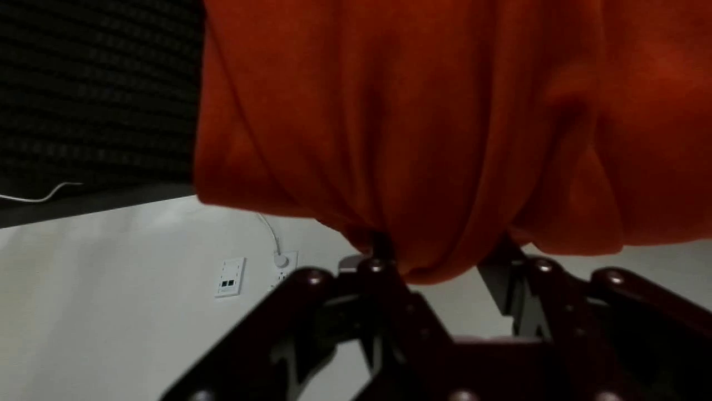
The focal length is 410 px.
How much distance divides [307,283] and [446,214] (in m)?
0.051

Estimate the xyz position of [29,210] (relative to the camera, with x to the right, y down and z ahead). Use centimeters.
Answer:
(-119.3, 3.1, 148.0)

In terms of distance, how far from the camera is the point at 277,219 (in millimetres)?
1187

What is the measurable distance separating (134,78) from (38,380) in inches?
50.70

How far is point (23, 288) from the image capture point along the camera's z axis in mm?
1253

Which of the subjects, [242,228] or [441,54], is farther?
[242,228]

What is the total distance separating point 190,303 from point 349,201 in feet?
3.557

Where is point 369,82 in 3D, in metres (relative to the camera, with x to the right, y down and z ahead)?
(0.003, -0.035, 0.121)

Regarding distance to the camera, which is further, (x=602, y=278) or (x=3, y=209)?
(x=3, y=209)

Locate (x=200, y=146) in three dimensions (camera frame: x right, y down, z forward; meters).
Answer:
(-0.052, -0.018, 0.134)

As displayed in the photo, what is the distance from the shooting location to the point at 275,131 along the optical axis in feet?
0.427

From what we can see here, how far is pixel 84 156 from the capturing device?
0.419 feet

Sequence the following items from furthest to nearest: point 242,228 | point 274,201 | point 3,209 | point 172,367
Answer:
point 3,209
point 242,228
point 172,367
point 274,201

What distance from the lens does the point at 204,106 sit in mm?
134

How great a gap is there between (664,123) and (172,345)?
1.135 metres

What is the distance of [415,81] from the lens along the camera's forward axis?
0.387ft

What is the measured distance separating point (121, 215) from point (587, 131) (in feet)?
4.886

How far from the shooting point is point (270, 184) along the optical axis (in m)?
0.139

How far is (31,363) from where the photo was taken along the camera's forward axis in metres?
1.089

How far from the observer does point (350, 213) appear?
14.1 centimetres

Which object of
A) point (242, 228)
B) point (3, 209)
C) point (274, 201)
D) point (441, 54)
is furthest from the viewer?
point (3, 209)

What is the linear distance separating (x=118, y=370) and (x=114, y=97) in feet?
3.701

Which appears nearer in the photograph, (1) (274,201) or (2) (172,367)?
(1) (274,201)
